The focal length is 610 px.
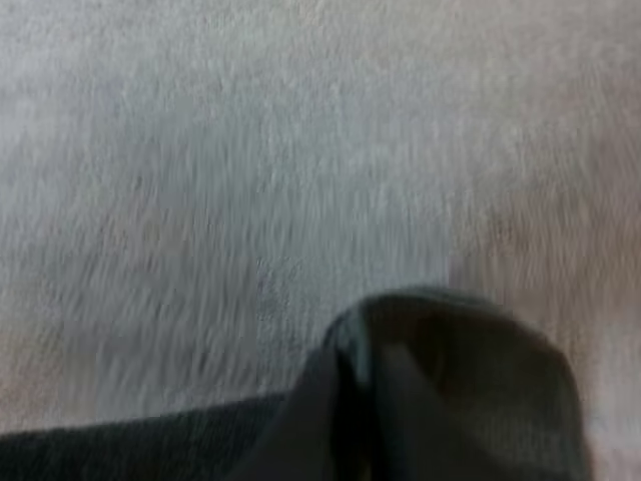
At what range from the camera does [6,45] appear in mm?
377
